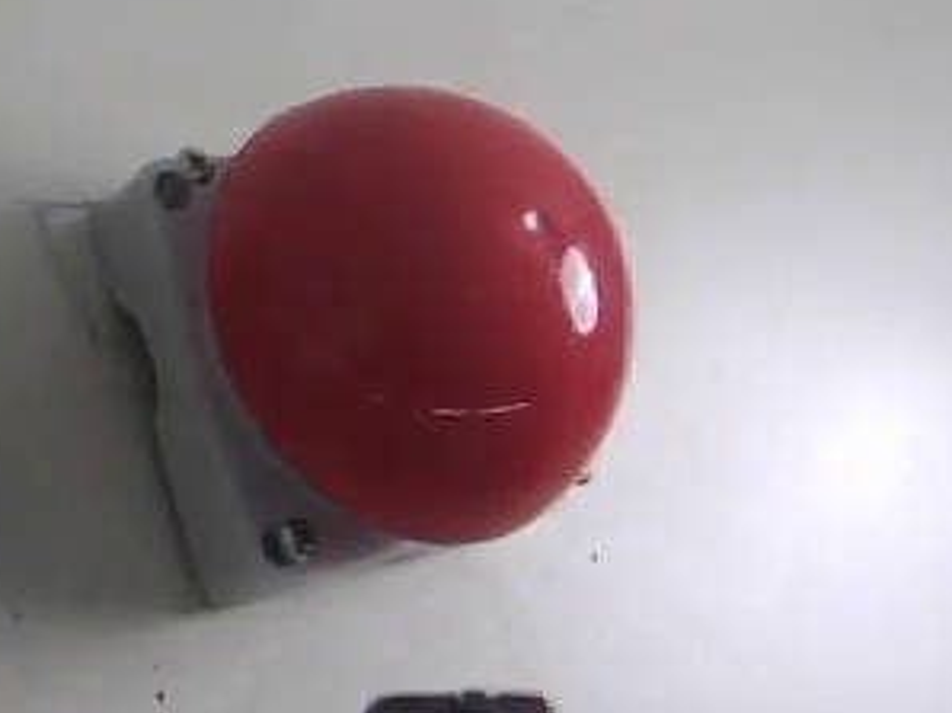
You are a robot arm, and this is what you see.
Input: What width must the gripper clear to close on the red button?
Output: About 0.076 m
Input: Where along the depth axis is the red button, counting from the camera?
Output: About 0.267 m
